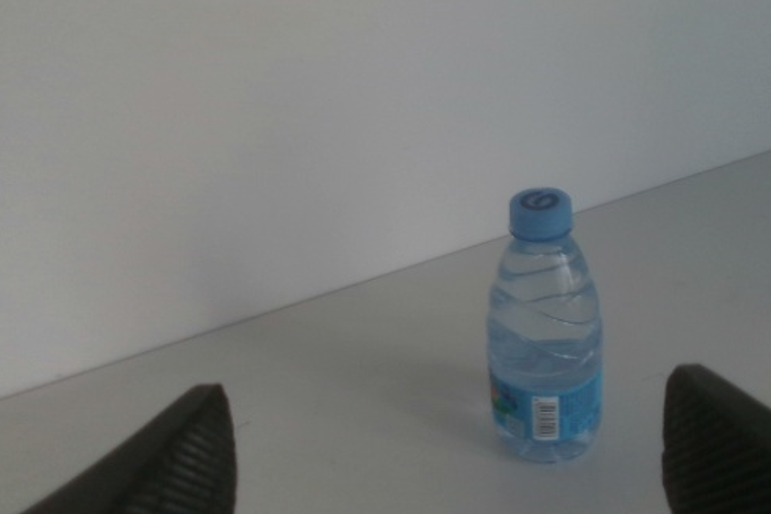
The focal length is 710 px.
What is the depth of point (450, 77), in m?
0.556
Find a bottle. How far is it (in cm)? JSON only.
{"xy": [545, 321], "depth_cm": 37.2}
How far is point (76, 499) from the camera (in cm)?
8.3
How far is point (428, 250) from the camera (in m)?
0.625
